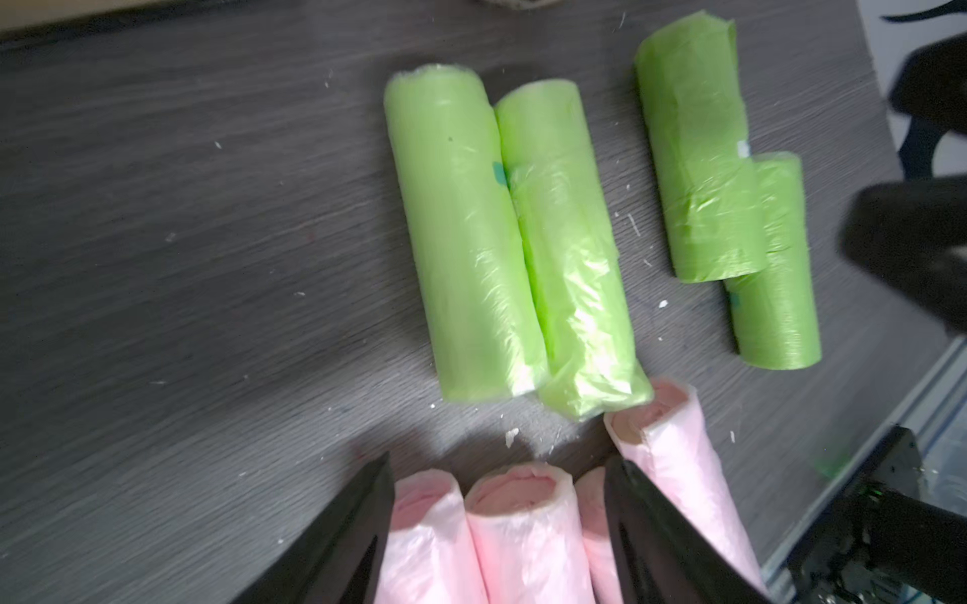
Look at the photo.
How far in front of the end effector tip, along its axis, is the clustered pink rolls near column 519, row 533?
2.4 cm ahead.

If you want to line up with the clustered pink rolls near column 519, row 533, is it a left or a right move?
My answer: right.

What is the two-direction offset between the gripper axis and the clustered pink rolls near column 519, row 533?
Go 1.1 cm to the right and 6.6 cm down.

